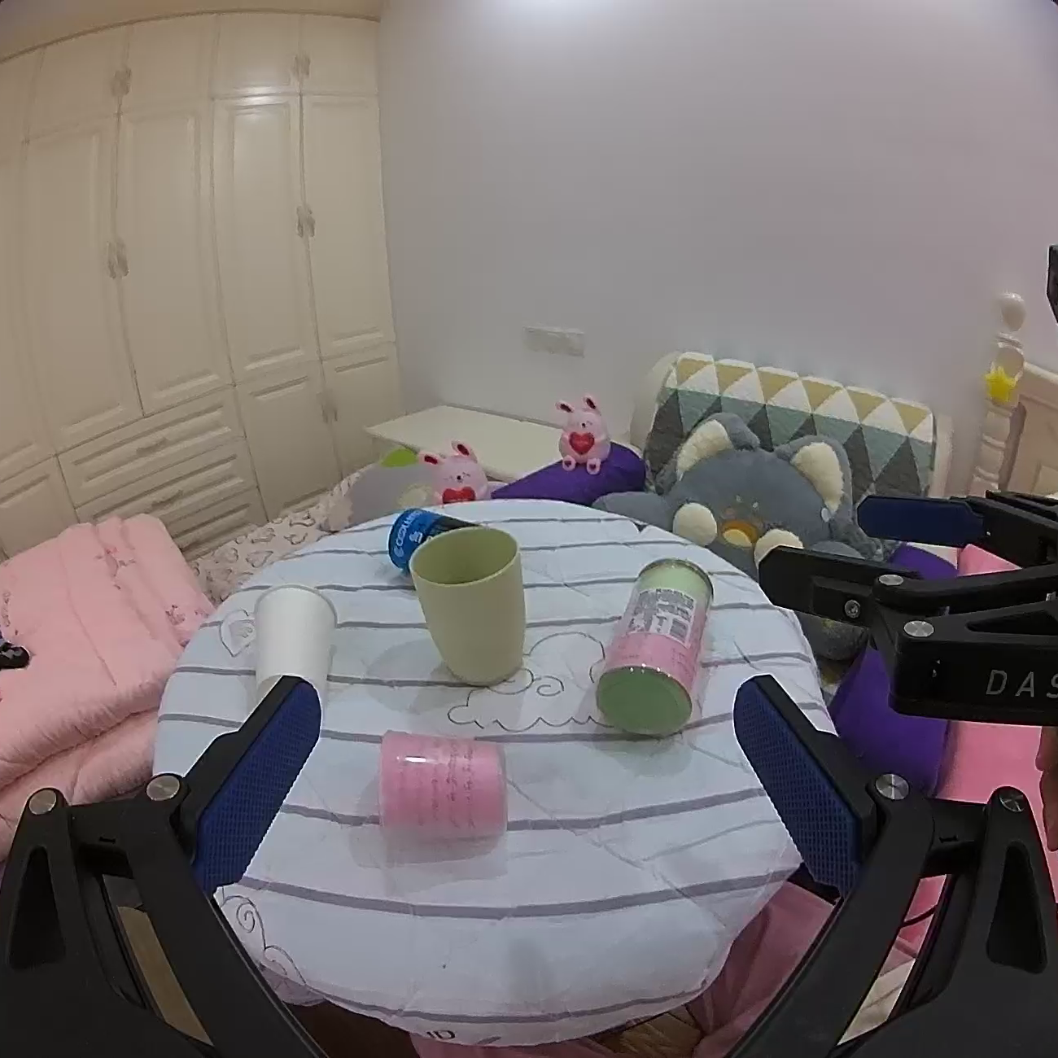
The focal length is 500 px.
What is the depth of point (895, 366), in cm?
86.2
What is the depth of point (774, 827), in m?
0.23
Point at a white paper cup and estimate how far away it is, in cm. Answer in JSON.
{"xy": [293, 633], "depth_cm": 34.4}
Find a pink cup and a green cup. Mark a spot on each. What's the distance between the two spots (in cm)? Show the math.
Pink cup: pixel (443, 784), depth ≈ 23.7 cm
Green cup: pixel (468, 605), depth ≈ 32.7 cm
Offset in the image plane ≈ 8.4 cm
Depth offset = 32.7 − 23.7 = 9.0 cm
Straight-line distance = √(offset in the image plane² + depth offset²) = √(8.4² + 9.0²) = 12.3 cm
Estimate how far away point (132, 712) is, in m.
0.59
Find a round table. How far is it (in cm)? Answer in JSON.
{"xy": [535, 896], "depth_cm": 21.8}
